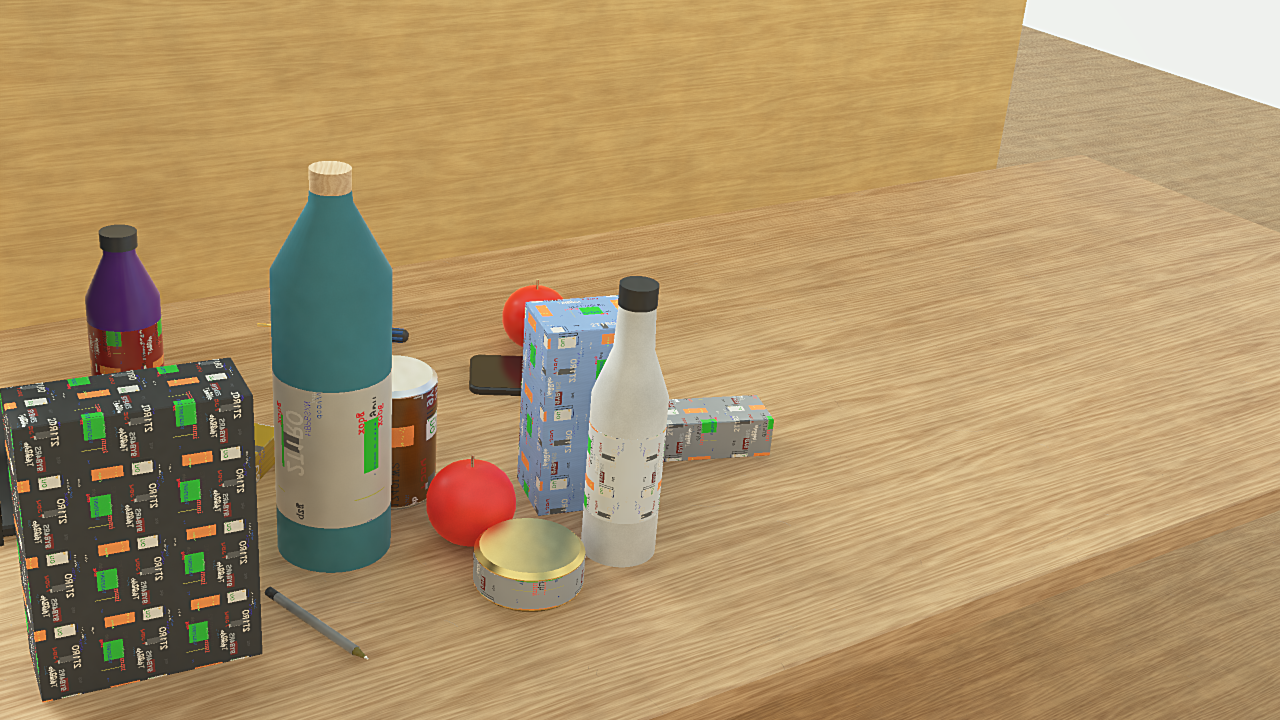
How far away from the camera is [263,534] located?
4.004 ft

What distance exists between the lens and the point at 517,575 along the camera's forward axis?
3.729 feet

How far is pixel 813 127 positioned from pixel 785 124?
2.15 inches

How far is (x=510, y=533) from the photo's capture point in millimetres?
1184

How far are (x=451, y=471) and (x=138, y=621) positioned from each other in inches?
10.82

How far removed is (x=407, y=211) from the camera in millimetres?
1916

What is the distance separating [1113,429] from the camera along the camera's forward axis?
1.50 meters

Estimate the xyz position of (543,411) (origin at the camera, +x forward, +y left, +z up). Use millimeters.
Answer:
(1234, 77, -41)

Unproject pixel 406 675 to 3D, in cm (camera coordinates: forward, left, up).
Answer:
(107.3, 16.3, -22.0)

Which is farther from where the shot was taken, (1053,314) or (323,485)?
(1053,314)

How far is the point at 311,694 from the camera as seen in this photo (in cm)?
104.7

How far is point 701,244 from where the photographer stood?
186.8 centimetres

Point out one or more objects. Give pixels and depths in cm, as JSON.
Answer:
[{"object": "bottle", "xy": [626, 436], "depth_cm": 116.6}]

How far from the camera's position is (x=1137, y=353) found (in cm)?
167.2

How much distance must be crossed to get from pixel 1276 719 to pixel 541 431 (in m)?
1.53

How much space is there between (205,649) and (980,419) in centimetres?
78.3

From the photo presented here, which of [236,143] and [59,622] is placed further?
[236,143]

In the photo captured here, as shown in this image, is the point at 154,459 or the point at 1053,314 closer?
the point at 154,459
